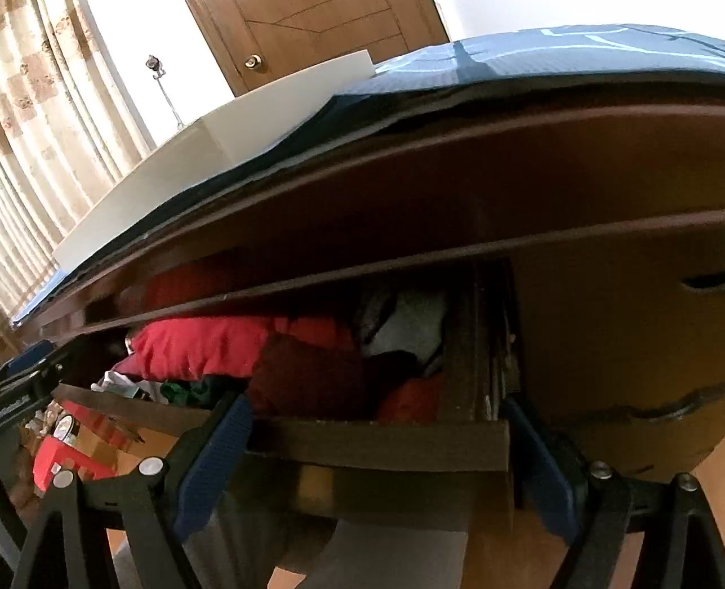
Estimate the distance between the camera and the spot at (x=286, y=458). The depth is 0.099m.
What distance is the spot at (x=372, y=25) from the camera at? 1.154m, roughly.
Depth of the spot at (x=201, y=109) minus depth of the spot at (x=526, y=96)? Depth difference is 1.207m.
What's the z-distance of the spot at (x=226, y=418) from the camera? Somewhere near 0.094m.
What distance separates the spot at (x=535, y=487) from the camera? The camera is 0.077m from the spot at (x=535, y=487).
So is the spot at (x=405, y=447) further from the camera than 0.04m, would you say? Yes.
